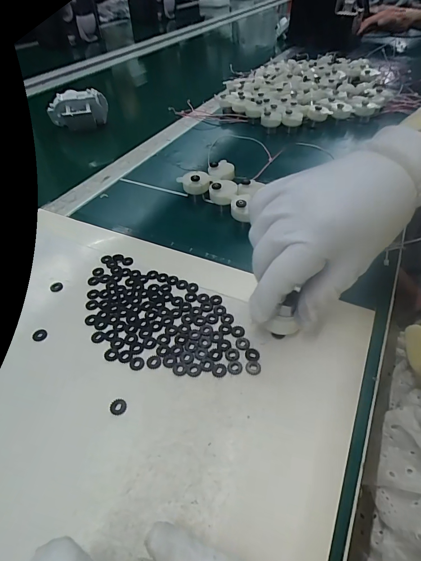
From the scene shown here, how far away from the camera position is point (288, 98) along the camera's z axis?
55.7 cm

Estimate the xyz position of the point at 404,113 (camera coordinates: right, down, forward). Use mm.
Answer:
(328, -283, 558)

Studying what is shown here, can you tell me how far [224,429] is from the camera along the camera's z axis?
0.21 metres

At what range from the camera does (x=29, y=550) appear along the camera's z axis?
0.17m

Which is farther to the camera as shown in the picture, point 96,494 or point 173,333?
point 173,333

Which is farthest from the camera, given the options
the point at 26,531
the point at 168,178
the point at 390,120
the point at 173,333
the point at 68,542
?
the point at 390,120

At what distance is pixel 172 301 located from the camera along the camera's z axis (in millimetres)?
285

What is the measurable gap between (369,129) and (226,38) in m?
1.34

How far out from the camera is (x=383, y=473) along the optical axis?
0.28 metres

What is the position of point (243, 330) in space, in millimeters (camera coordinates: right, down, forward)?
(26, 39, 260)

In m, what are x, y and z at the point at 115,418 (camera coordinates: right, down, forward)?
(-0.062, 0.090, 0.216)

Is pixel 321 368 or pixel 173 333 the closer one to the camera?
pixel 321 368

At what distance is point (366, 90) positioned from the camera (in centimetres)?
57.7

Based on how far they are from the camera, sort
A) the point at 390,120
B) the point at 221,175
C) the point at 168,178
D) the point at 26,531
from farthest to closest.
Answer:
the point at 390,120 > the point at 168,178 > the point at 221,175 > the point at 26,531

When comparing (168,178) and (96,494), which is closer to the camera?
(96,494)

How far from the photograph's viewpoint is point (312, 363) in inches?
9.46

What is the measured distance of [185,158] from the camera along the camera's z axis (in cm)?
47.4

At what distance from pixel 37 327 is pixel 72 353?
0.148 feet

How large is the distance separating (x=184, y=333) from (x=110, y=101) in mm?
1345

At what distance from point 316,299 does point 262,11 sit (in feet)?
5.99

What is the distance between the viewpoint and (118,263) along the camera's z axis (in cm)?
32.2

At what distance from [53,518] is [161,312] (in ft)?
0.49

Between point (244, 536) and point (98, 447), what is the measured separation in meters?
0.10
